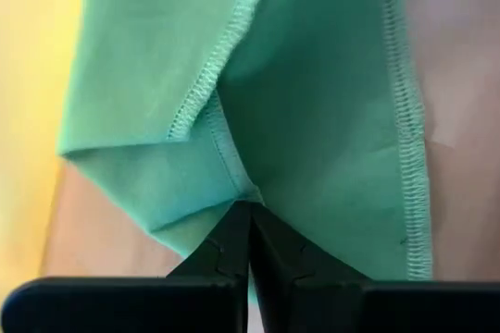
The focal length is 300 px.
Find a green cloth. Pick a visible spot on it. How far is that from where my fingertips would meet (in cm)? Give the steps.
Where the fingertips would meet: pixel (247, 221), depth ≈ 11.0 cm
Green cloth: pixel (243, 98), depth ≈ 10.1 cm
Ahead = object depth - fingertip depth = 10.1 - 11.0 = -0.9 cm
Right of the fingertips ≈ -0.2 cm
Down from the fingertips ≈ -4.3 cm
Total distance = sqrt(ahead^2 + right^2 + down^2) = sqrt((-0.9)^2 + (-0.2)^2 + (-4.3)^2) = 4.4 cm
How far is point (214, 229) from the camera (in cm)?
8.2
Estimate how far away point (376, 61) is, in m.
0.085
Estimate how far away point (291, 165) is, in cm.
9.8
